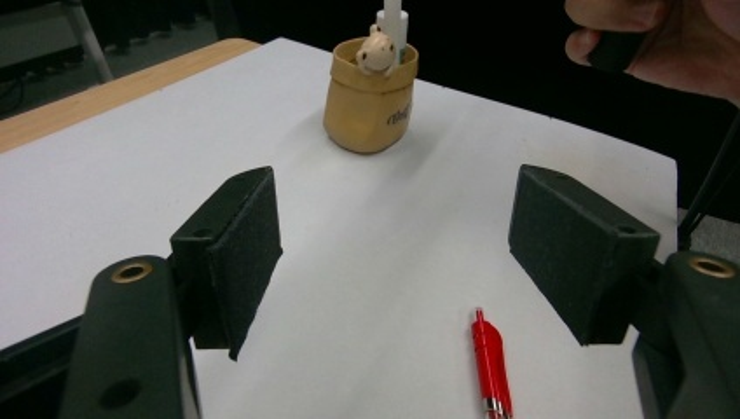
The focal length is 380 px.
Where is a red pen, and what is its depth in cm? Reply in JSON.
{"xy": [486, 336], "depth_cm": 20.9}
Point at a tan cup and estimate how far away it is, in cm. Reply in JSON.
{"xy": [369, 100], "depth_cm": 30.8}
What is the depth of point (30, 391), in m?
0.060
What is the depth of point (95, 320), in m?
0.060
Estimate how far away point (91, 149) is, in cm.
32.9
